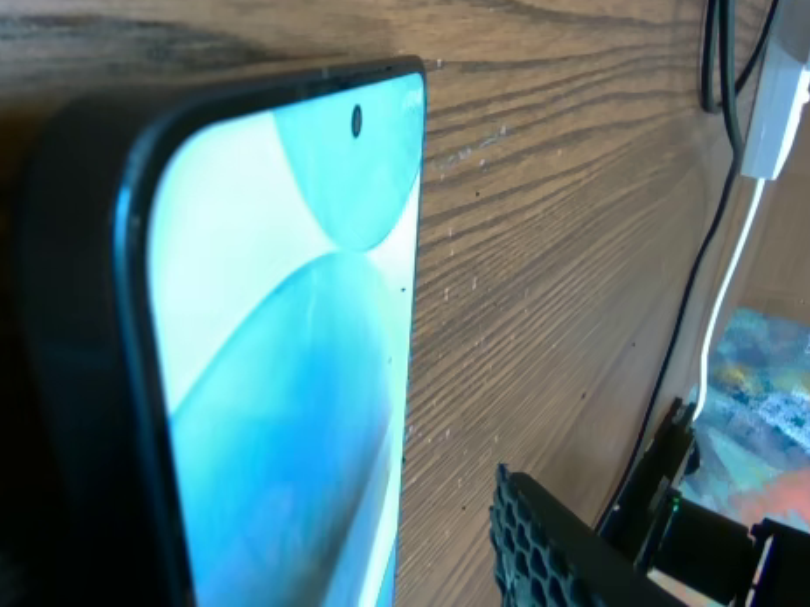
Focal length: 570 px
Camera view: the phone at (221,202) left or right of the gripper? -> Relative to the end effector, the phone at (221,202) falls on the left.
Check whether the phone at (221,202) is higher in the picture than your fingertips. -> Yes.
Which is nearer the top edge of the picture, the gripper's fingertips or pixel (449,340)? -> Pixel (449,340) is closer to the top edge than the gripper's fingertips.
